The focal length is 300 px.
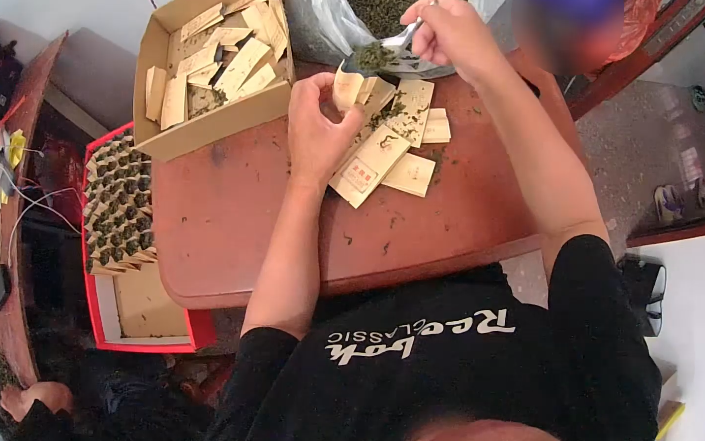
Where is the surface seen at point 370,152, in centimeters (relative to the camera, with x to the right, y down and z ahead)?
(2.4, -8.9, 39.3)

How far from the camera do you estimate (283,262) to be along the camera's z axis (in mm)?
360

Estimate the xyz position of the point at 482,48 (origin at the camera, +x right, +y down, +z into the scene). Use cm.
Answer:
(12.6, -16.5, 23.9)

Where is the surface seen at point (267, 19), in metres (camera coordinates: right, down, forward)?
(-0.158, -0.355, 0.439)

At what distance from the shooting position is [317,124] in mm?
326

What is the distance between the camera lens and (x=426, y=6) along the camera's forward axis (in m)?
0.26

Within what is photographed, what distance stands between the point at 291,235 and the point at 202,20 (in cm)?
49.3

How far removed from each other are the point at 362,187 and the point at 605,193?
4.956 ft

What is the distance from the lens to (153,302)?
59.6 centimetres

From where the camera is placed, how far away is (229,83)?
44.2cm

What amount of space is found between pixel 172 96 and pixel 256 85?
0.17 metres

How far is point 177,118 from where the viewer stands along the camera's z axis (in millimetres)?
432

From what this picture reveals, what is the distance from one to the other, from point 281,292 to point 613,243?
1.64 m

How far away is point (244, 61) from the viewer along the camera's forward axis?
43.5 cm

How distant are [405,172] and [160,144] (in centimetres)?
45.6

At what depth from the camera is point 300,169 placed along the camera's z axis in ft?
1.13

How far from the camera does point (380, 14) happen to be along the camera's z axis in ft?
1.33

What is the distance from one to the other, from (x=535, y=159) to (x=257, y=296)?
1.183 ft
